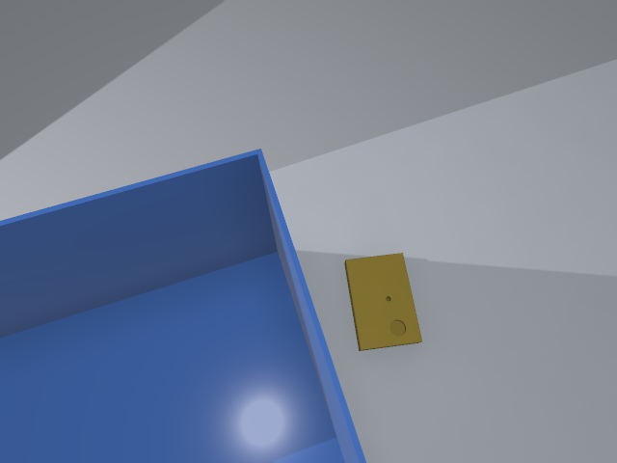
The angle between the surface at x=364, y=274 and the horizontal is 0°.
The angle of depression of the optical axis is 69°.
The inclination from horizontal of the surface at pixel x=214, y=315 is 0°.
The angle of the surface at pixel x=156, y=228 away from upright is 0°.
